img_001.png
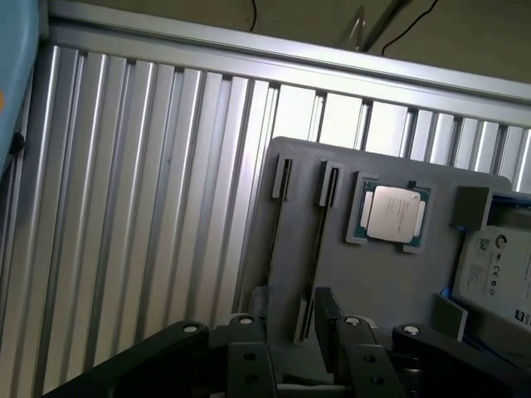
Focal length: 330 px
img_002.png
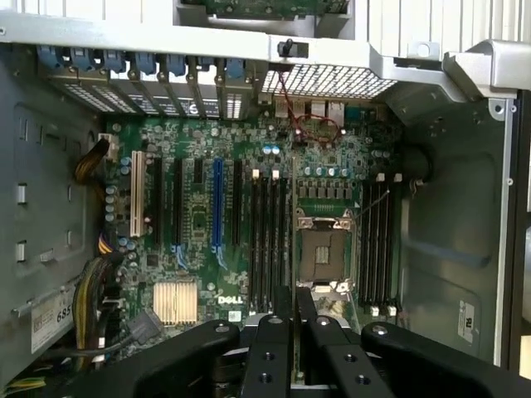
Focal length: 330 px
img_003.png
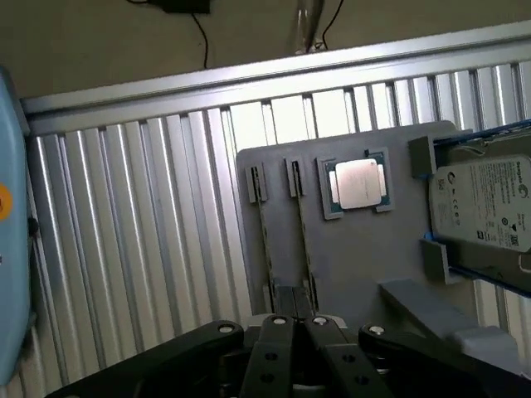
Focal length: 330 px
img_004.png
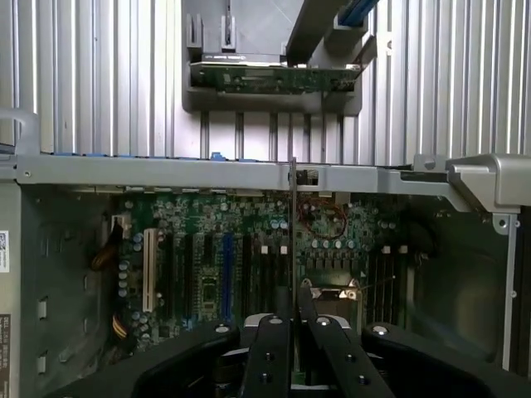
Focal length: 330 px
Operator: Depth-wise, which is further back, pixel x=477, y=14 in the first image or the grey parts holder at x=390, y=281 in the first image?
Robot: pixel x=477, y=14 in the first image
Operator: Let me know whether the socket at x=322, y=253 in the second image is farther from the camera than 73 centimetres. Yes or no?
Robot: no
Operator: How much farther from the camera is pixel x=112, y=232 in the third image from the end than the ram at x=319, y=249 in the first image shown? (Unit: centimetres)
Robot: 6.4 centimetres
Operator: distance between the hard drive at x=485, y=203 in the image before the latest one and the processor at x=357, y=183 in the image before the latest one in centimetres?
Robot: 10.0 centimetres
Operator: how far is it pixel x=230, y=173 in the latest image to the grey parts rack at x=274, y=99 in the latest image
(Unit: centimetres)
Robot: 19.6 centimetres
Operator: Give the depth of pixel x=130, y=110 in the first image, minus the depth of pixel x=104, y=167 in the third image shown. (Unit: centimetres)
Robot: -4.3 centimetres
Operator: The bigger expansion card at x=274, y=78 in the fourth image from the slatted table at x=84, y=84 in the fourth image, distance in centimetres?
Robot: 21.1 centimetres
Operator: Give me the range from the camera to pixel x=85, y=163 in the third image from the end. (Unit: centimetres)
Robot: 26.7 centimetres
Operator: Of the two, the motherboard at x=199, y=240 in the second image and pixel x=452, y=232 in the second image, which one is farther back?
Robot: the motherboard at x=199, y=240 in the second image
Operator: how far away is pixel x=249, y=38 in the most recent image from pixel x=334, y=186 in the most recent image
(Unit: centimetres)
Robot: 24.0 centimetres
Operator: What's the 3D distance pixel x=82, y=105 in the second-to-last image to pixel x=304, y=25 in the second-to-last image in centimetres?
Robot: 105.9 centimetres
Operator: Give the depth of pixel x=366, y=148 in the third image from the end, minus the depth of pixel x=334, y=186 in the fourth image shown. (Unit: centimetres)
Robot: 15.3 centimetres
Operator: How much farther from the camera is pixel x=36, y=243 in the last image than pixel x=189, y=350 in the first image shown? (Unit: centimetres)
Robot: 12.1 centimetres
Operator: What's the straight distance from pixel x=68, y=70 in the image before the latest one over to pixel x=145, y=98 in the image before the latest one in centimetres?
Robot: 112.4 centimetres
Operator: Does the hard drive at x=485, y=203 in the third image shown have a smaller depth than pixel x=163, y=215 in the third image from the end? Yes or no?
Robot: yes
